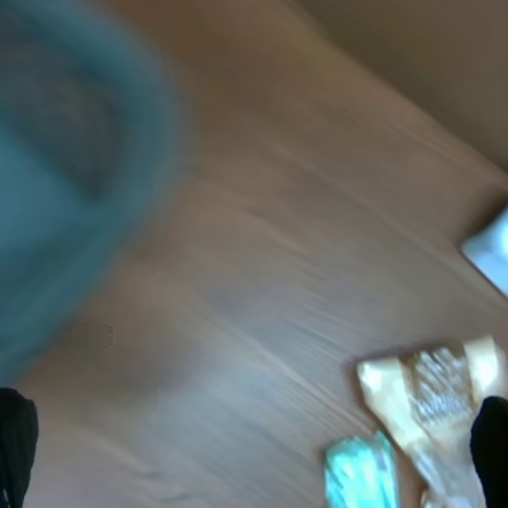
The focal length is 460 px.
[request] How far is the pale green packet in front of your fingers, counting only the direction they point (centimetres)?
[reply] 25.4
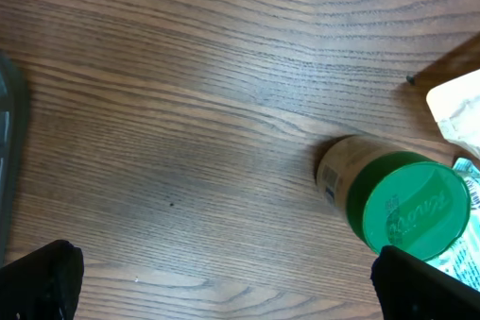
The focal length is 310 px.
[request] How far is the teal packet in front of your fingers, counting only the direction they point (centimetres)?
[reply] 11.4
